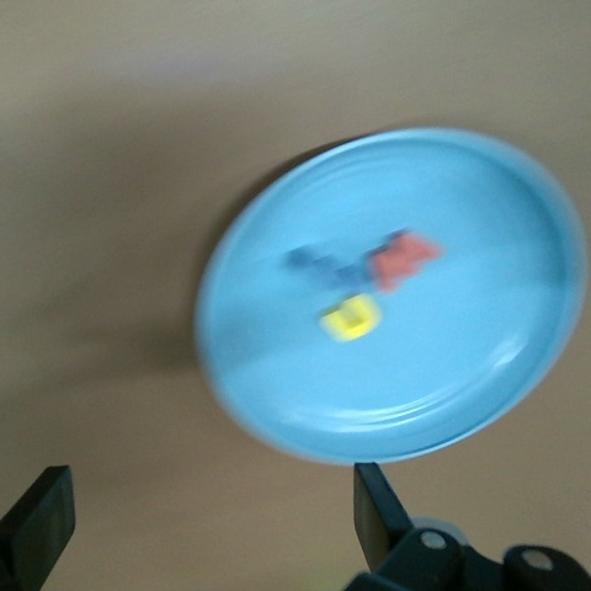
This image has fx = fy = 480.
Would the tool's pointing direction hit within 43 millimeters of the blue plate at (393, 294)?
No.
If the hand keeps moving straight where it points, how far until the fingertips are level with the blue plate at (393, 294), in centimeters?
11 centimeters.
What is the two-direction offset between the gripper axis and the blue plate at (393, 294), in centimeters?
9 centimeters to the right, 5 centimeters up.
